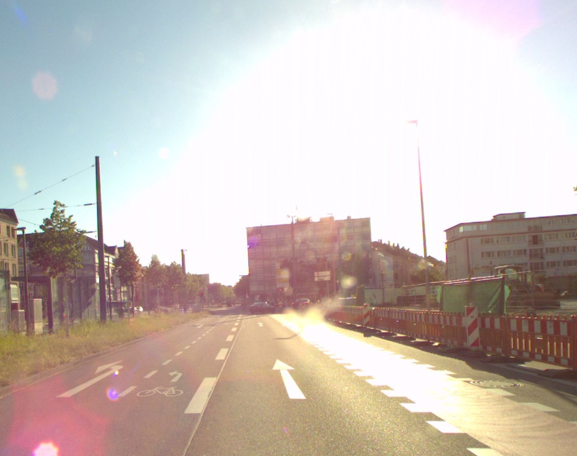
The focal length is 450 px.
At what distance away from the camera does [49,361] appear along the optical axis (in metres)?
9.86

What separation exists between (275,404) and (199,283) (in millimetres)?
61518

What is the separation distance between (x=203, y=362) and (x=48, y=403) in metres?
5.12

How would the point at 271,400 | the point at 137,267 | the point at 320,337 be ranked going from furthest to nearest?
the point at 137,267, the point at 320,337, the point at 271,400

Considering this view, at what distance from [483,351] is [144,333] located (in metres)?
13.5

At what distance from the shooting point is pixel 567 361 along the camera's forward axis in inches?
375

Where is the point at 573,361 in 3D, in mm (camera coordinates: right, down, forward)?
(5148, 2520, 9352)

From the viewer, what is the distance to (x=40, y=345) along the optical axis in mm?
13862

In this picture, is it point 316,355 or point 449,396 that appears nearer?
point 449,396

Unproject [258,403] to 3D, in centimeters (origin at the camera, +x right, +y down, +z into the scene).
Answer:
(-48, 261, 656)

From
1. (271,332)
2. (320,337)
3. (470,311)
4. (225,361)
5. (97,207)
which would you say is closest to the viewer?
(225,361)

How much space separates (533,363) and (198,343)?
10379 mm

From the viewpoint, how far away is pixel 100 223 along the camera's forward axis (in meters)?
23.9

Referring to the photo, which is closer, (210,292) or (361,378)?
(361,378)

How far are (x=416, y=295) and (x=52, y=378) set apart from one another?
38.0 meters

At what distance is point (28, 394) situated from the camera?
22.6 ft

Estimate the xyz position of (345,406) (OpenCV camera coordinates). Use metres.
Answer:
(0.77, 2.51, 6.41)

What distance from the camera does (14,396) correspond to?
22.4ft

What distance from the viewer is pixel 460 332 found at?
44.5ft

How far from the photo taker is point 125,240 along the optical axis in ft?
91.6

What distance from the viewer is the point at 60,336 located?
650 inches

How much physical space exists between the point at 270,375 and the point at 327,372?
123 centimetres

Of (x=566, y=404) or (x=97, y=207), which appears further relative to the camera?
(x=97, y=207)
